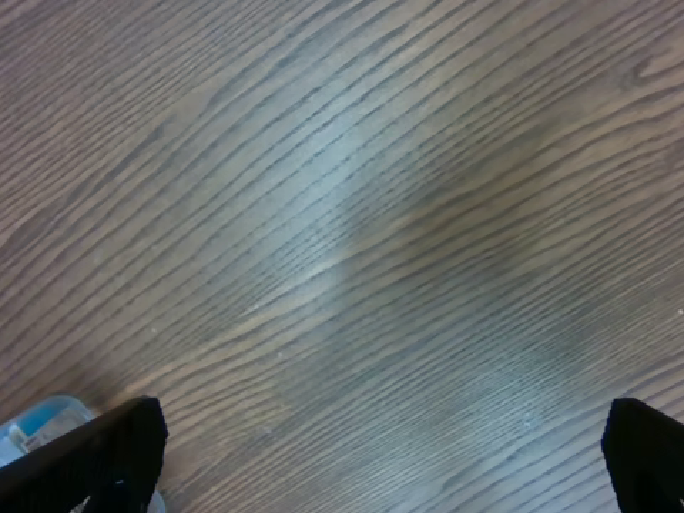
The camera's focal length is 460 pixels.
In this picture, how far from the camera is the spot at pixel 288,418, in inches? 11.9 in
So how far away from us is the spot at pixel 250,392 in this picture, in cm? 30.3 cm
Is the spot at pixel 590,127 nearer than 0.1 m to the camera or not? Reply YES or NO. NO
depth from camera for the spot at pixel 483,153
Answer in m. 0.257 m
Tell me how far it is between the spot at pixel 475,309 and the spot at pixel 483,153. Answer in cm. 9.3 cm
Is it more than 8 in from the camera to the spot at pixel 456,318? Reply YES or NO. YES
